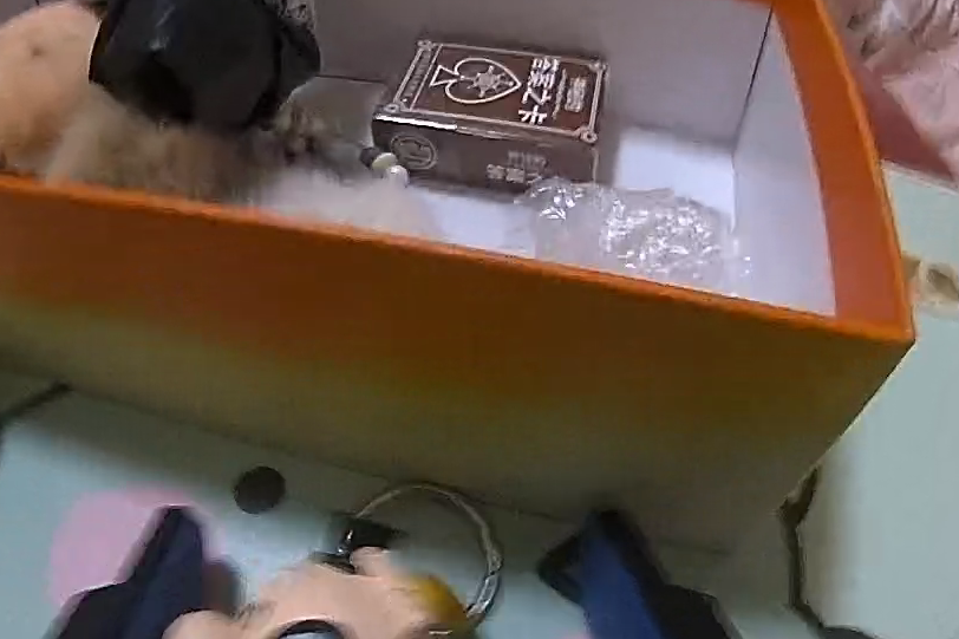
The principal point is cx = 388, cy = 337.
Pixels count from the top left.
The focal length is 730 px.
Output the position of the tan plush relative to the camera: x, y, z in centimeters, axes x right, y down, z forward.
Answer:
(-7.6, -5.4, 14.0)
Estimate where the brown card pack is relative to the camera in 3D, returning x, y, z in centimeters with axes x right, y down, z forward.
Answer:
(2.4, -5.3, 16.6)
